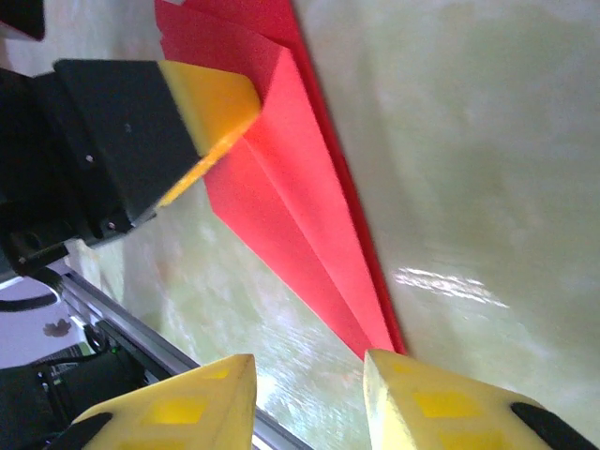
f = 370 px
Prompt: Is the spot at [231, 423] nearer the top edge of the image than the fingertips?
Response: no

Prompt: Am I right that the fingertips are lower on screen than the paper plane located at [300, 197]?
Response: yes

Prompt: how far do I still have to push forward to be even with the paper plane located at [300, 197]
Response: 2.8 in

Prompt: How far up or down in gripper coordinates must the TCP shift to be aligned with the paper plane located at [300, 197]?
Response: up: 0.8 in

